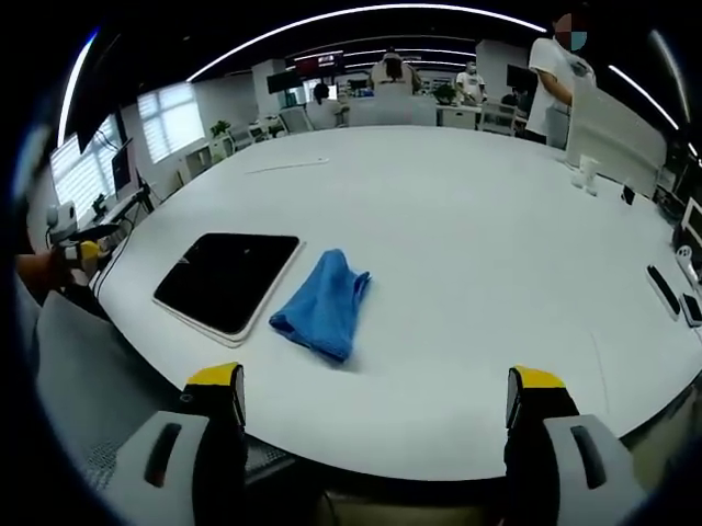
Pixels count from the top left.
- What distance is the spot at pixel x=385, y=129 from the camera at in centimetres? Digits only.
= 90.9
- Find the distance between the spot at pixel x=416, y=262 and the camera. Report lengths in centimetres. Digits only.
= 25.0
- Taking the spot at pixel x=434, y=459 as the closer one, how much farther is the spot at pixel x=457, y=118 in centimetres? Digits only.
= 204.3
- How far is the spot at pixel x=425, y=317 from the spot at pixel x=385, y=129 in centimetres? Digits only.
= 97.5
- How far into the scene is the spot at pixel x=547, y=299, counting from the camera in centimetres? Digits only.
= 18.7
